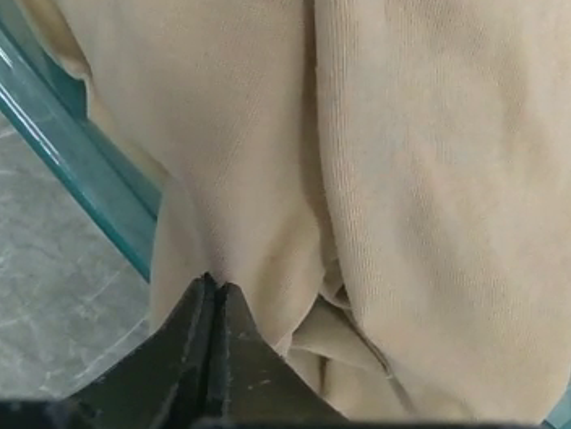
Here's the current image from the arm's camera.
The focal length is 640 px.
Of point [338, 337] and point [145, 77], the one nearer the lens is point [145, 77].
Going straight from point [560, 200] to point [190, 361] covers 133 millimeters.
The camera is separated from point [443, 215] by 160 millimeters.
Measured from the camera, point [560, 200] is 186 millimeters away.
